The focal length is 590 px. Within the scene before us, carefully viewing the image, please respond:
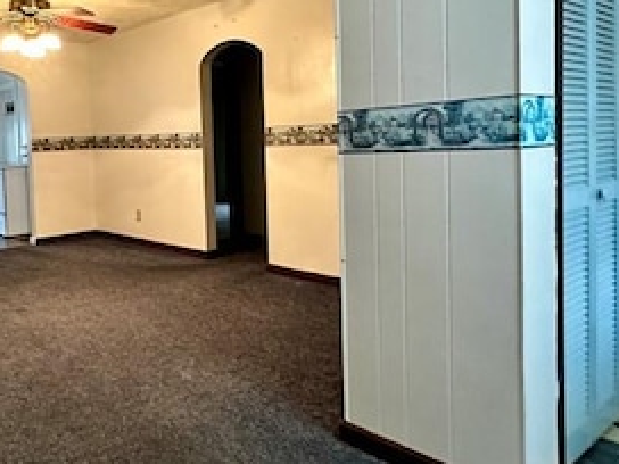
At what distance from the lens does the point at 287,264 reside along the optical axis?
4.98 metres

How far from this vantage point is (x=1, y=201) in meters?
6.60

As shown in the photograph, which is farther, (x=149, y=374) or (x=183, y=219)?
(x=183, y=219)

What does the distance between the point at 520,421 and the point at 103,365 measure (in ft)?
6.17

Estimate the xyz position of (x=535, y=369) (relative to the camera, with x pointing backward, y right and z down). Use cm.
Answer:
(-196, 62, 38)

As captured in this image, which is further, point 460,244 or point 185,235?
point 185,235

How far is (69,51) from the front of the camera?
20.1 feet

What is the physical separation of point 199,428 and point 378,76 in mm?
1474

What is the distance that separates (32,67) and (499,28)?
5.55 metres

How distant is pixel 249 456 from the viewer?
7.14 feet

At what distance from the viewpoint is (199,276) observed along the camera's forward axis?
4863mm

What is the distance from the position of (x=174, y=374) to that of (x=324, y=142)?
92.0 inches

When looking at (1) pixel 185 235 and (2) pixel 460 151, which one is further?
(1) pixel 185 235

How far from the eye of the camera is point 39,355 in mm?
2966

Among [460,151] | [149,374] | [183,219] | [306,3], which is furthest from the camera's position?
[183,219]

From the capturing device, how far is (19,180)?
21.1 feet

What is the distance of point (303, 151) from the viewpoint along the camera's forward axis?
4.73m

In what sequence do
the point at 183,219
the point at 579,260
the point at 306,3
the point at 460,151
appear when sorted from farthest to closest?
the point at 183,219 → the point at 306,3 → the point at 579,260 → the point at 460,151

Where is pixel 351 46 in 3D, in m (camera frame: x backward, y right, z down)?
(-2.08, 0.12, -0.65)

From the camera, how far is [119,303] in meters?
4.00

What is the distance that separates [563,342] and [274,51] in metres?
3.35

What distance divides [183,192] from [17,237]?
2.41 metres

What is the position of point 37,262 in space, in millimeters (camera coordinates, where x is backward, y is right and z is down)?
(-5209, -2587, 294)
